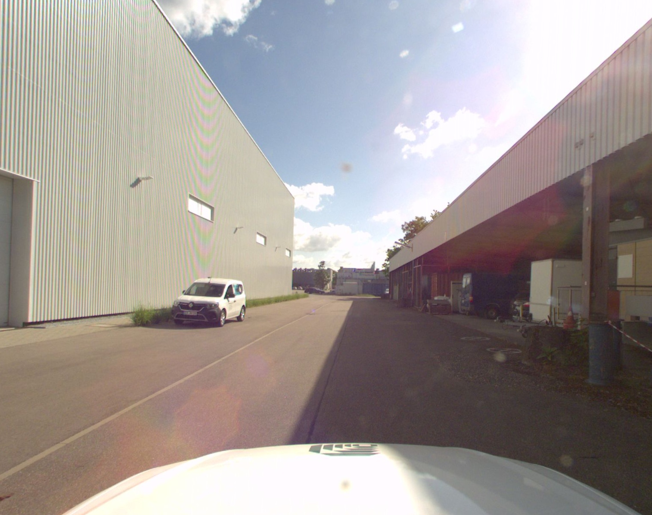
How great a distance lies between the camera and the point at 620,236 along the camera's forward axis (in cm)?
1034

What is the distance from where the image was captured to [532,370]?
23.8 ft

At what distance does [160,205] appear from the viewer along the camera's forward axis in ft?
69.0

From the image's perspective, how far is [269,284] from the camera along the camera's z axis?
46.2 meters

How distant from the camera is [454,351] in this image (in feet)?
31.9

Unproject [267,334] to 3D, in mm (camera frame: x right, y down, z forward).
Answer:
(-1943, 2552, 13771)

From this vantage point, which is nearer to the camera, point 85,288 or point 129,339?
point 129,339

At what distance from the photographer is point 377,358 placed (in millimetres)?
8920

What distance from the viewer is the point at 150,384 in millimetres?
6715

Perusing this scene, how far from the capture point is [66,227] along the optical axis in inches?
566

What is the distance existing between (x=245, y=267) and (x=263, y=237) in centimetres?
784

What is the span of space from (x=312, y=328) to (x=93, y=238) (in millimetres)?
8789

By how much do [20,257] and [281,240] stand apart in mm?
40377

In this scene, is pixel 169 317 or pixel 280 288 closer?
pixel 169 317

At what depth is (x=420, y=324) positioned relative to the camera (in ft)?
57.5

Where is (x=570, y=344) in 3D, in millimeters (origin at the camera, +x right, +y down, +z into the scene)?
(4565, 1610, 7565)

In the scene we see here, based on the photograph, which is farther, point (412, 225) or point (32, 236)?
point (412, 225)

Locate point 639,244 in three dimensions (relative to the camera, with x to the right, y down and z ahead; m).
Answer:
(7.26, -0.29, 9.49)

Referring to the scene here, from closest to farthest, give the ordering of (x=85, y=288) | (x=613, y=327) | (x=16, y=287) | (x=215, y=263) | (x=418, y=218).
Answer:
(x=613, y=327) < (x=16, y=287) < (x=85, y=288) < (x=215, y=263) < (x=418, y=218)

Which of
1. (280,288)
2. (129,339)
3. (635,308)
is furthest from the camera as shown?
(280,288)

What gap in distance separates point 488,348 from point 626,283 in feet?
11.9

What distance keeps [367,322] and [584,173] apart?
11255 millimetres

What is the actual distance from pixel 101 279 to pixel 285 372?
11713 mm
